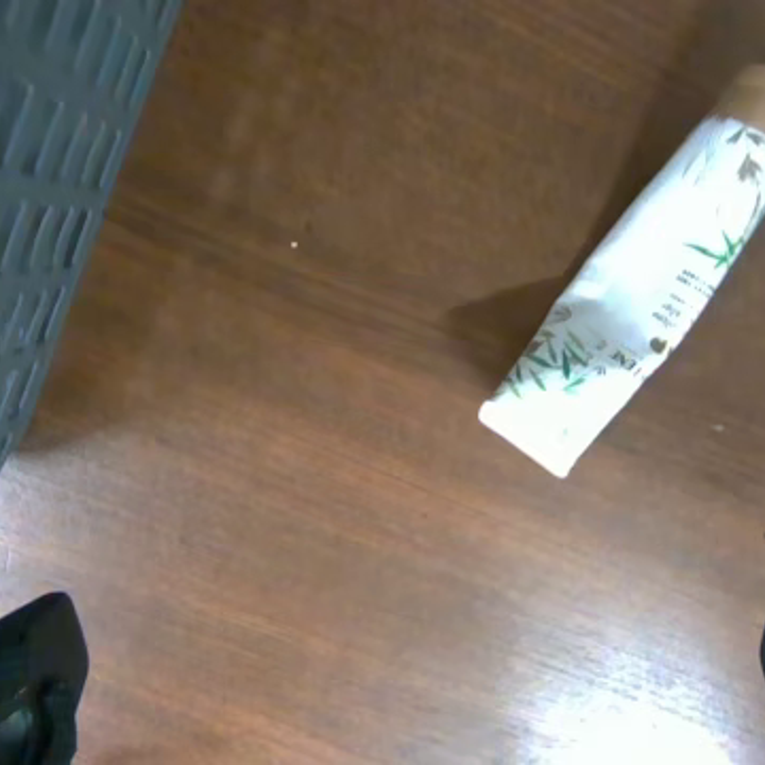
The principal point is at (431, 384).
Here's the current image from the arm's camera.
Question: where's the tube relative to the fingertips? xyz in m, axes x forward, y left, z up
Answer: (0.240, -0.098, 0.070)

